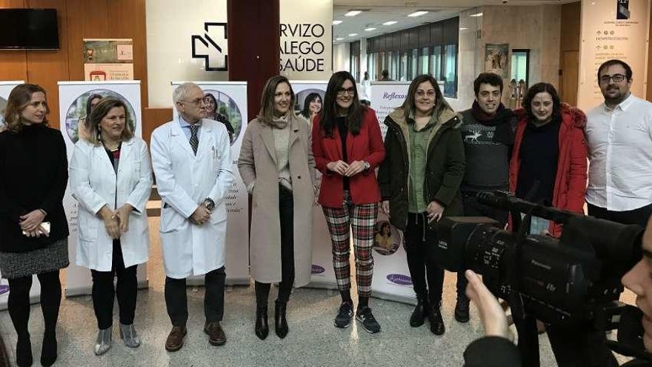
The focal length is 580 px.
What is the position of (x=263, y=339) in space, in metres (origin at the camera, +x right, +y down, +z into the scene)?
(-0.37, 0.92, 3.41)

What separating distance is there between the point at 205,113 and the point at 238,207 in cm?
72

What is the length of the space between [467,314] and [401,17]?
12.3 metres

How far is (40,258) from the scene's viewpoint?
2990 millimetres

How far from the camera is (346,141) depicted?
3428mm

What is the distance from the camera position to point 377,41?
20.9 m

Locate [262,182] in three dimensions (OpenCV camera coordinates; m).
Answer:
(-0.37, -0.01, 3.33)

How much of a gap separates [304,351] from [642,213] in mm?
2083

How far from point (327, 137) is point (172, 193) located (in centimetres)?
96

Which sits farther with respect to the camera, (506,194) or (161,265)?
(161,265)

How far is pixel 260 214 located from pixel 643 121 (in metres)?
2.22

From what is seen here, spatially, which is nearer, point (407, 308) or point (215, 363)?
point (215, 363)

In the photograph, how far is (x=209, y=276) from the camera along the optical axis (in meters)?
3.38

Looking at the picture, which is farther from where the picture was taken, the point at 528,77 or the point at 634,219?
the point at 528,77

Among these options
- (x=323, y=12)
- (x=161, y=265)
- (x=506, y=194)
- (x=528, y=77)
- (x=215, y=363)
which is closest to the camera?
(x=506, y=194)

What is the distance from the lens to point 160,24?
813 cm

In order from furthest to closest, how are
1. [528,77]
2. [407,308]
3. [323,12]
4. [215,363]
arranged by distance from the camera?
[528,77], [323,12], [407,308], [215,363]

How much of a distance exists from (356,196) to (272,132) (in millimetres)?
625

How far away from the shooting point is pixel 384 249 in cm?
405

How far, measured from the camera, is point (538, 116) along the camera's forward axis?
10.8 feet

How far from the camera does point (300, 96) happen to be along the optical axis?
416cm

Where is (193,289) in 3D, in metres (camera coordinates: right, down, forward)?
(-0.99, 0.79, 4.30)

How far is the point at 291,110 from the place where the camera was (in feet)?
11.4
